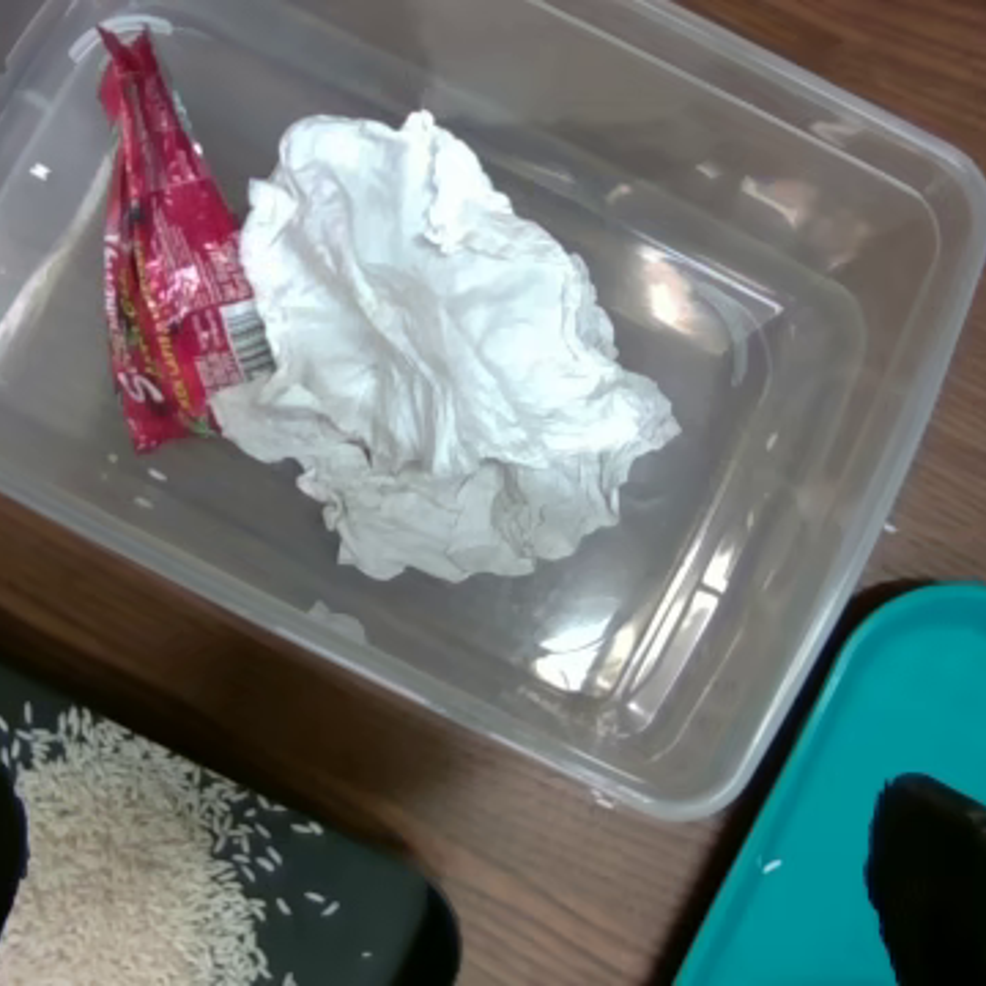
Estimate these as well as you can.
**Question:** does the gripper need to shift left to line up with the red wrapper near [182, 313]
Return a boolean.
**Answer:** true

